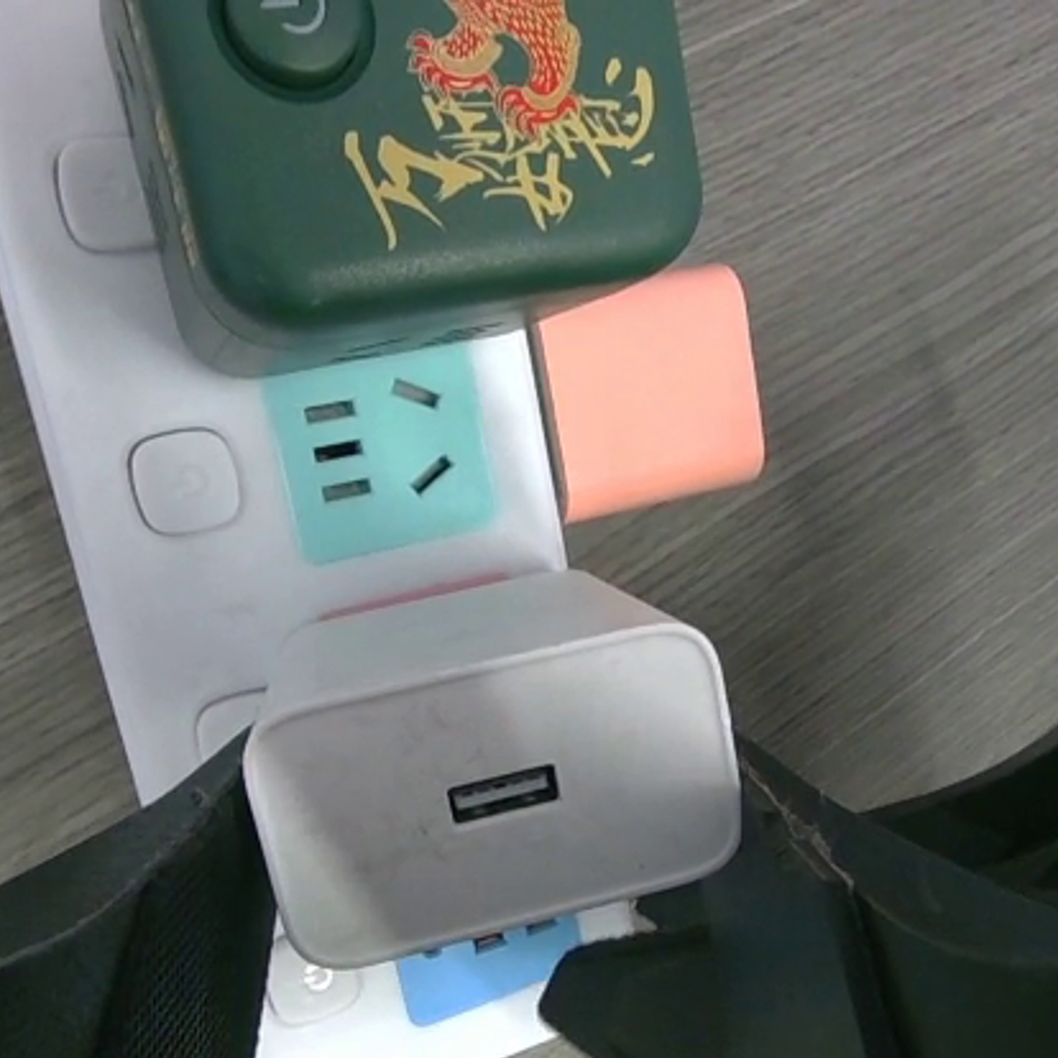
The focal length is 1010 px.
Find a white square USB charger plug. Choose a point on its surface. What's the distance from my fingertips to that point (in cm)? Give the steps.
Where the fingertips would meet: pixel (503, 742), depth ≈ 14.9 cm
White square USB charger plug: pixel (486, 793), depth ≈ 11.1 cm
Ahead = object depth − fingertip depth = 11.1 − 14.9 = -3.8 cm
Right of the fingertips ≈ -0.1 cm
Down from the fingertips ≈ 0.1 cm
Distance = √(ahead² + right² + down²) = √((-3.8)² + (-0.1)² + 0.1²) = 3.8 cm
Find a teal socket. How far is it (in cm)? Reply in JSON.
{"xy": [376, 458], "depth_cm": 15.9}
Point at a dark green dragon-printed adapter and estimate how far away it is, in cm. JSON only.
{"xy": [422, 129], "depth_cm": 10.0}
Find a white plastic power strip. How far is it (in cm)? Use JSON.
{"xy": [90, 359], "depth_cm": 14.4}
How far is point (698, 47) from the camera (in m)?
0.21
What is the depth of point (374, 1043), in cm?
17.3
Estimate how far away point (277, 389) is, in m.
0.15
